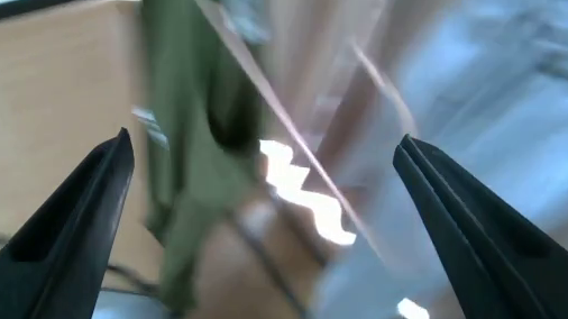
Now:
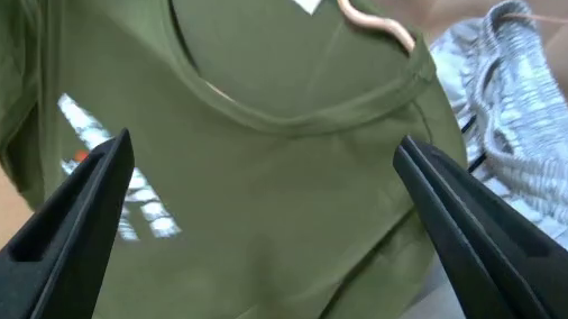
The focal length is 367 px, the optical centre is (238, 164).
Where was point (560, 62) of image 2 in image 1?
out of view
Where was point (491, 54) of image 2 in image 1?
out of view
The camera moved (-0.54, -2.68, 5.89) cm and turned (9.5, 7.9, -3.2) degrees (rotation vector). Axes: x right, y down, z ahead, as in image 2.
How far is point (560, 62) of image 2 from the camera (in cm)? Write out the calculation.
Same point in image 1: out of view, so can't triangulate
Estimated depth ~ 46.4 cm
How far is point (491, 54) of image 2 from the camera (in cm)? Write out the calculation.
Same point in image 1: out of view, so can't triangulate
Estimated depth ~ 39.4 cm
